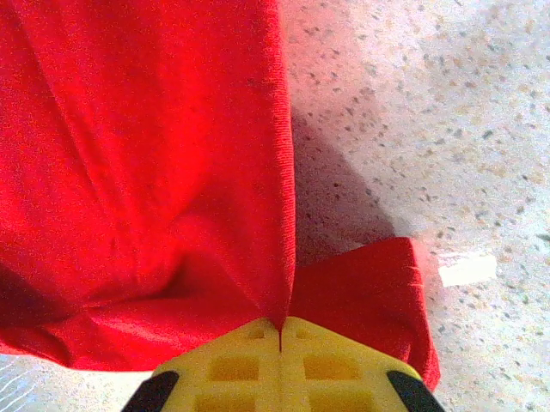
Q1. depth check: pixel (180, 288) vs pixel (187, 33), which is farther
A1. Between pixel (180, 288) and pixel (187, 33), the object deeper in the scene is pixel (180, 288).

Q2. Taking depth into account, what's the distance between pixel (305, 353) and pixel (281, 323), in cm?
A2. The distance separating pixel (305, 353) and pixel (281, 323) is roughly 1.5 cm.

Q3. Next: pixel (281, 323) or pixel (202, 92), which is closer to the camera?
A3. In the comparison between pixel (281, 323) and pixel (202, 92), the closer to the camera is pixel (281, 323).

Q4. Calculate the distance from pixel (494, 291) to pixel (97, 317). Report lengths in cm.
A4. The direct distance between pixel (494, 291) and pixel (97, 317) works out to 24.8 cm.

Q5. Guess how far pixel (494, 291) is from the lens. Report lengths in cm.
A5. The range from the camera to pixel (494, 291) is 13.6 cm.

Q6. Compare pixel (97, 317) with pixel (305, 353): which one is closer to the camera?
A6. Measured from the camera, the closer of pixel (97, 317) and pixel (305, 353) is pixel (305, 353).

